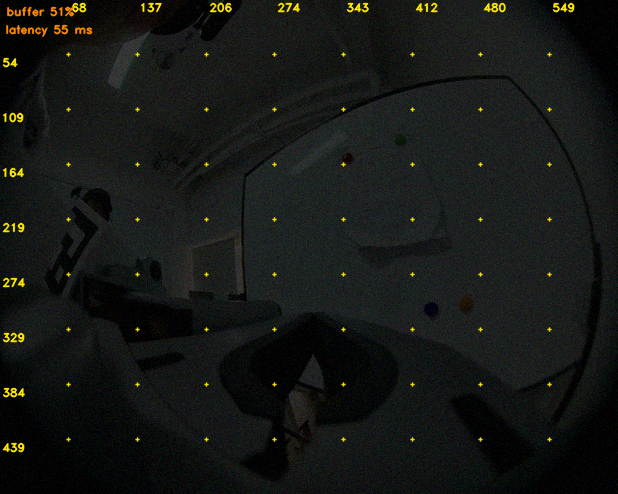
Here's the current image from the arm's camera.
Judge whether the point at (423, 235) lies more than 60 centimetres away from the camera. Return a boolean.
False

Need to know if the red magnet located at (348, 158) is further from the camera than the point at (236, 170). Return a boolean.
False

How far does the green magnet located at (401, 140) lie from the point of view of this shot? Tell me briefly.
Maybe 27.9 centimetres.

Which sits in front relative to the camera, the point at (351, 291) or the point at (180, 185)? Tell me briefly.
The point at (351, 291), by the look of it.

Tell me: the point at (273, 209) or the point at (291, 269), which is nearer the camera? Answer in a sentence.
That would be the point at (291, 269).

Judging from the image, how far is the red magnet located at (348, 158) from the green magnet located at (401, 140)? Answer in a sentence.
My estimate is 14.5 centimetres.

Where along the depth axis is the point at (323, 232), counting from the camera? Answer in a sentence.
The depth is 38.8 centimetres.

